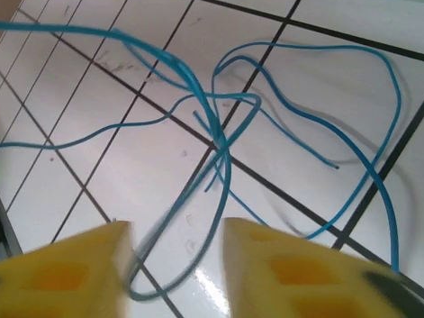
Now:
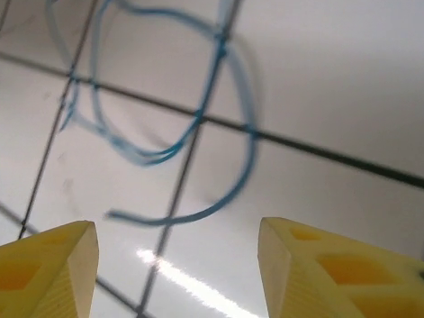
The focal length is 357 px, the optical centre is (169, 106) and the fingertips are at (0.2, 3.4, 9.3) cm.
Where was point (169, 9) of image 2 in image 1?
[327, 116]
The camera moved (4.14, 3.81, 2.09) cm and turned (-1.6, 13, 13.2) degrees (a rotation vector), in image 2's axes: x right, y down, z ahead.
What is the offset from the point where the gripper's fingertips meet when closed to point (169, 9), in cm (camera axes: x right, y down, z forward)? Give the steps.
Same point in image 1: (327, 116)
Lens distortion: small
Corrected for the turn = (327, 116) rotated by (1.6, -13, -13.2) degrees = (235, 81)
Disparity in y = 81 - 9 = 72 px
Pixels from centre = 81 - 106 = -25 px
Depth = (focal length * move down - pixels from centre * move ahead) / disparity = (357 * 3.81 - (-25) * 2.09) / 72 = (1360.17 - (-52.25)) / 72 = 1412.42 / 72 = 19.6 cm
Right of the camera = (x - centre x) * depth / focal length = (169 - 169) * 19.6 / 357 = 0.0 cm
Down from the camera = (y - centre y) * depth / focal length = (9 - 106) * 19.6 / 357 = -5.3 cm
From the fingertips = (right, down, depth) - fingertips = (0.0, -5.3, 19.6) - (0.2, 3.4, 9.3) = (-0.2, -8.7, 10.3) cm
Between the fingers? no
